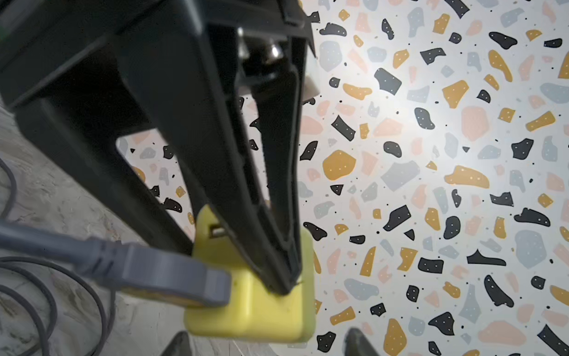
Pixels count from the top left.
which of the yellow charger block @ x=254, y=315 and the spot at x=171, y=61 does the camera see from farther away the yellow charger block @ x=254, y=315
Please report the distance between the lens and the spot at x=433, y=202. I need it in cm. 62 cm
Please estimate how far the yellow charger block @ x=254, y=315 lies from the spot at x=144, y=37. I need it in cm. 7 cm
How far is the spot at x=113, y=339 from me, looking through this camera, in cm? 34 cm
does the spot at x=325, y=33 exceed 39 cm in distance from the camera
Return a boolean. true
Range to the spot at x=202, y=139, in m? 0.06 m
